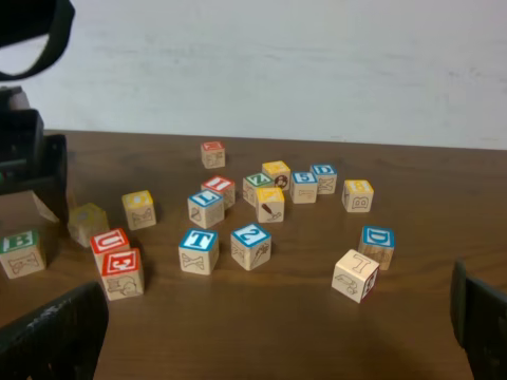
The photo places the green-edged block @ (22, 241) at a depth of 31.4 centimetres.
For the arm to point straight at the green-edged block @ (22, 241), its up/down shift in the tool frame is 10.3 centimetres down.
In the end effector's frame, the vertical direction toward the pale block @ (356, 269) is down.
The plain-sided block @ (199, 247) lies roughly 23.5 centimetres from the fingertips.
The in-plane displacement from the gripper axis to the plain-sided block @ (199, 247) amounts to 7.3 centimetres left and 11.0 centimetres down.
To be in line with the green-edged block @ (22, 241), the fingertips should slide 23.6 centimetres left.
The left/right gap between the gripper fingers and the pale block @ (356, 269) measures 7.0 centimetres right.
